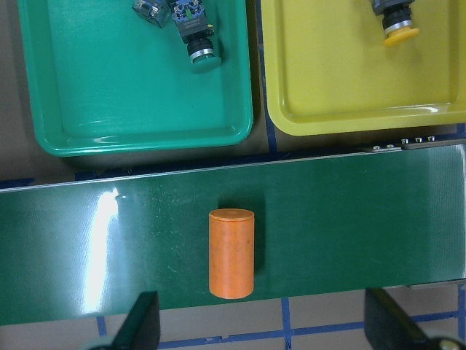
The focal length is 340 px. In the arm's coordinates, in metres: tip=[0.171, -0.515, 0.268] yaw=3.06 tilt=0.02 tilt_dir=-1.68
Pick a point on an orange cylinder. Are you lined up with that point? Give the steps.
Orange cylinder: at (230, 225)
Going straight down, the gripper lands at: (247, 221)
Gap right in the image: about -0.017 m
Gap up in the image: about -0.002 m
Image right, in the arm's axes = (cos(yaw), sin(yaw)) = (cos(3.06), sin(3.06)) = (-0.997, 0.082)
Image up, in the arm's axes = (-sin(yaw), cos(yaw)) = (-0.082, -0.997)
Move = gap right * image right + gap up * image up = -0.017 * (-0.997, 0.082) + (-0.002) * (-0.082, -0.997) = (0.017, 0.001) m
New position = tip + move = (0.171, -0.515) + (0.017, 0.001) = (0.188, -0.514) m
Distance to move = sqrt(0.017^2 + 0.001^2) = 0.017 m
Lined up (within 0.02 m)? 0.017 < 0.02, so yes
